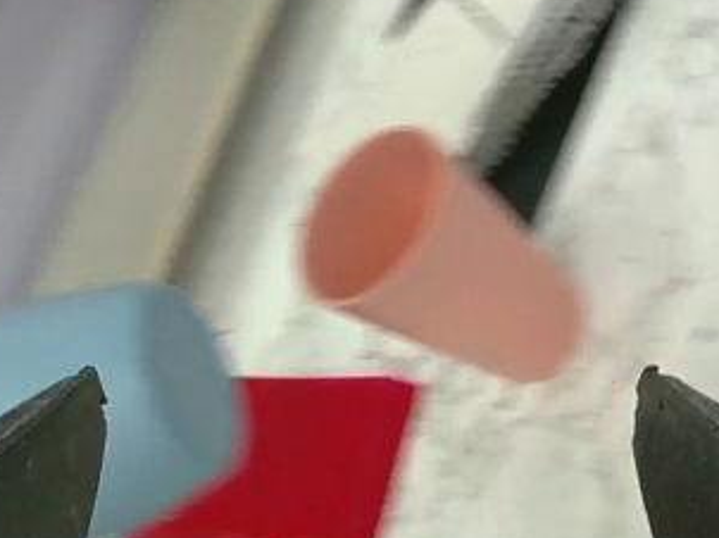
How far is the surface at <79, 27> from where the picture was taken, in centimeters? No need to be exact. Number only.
87
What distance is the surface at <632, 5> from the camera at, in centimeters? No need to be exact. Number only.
53
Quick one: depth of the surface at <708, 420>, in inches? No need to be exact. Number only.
5
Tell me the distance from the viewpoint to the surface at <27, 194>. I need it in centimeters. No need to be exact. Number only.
84
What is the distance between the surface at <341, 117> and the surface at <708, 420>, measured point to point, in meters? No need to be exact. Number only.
0.60
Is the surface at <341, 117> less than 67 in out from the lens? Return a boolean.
True
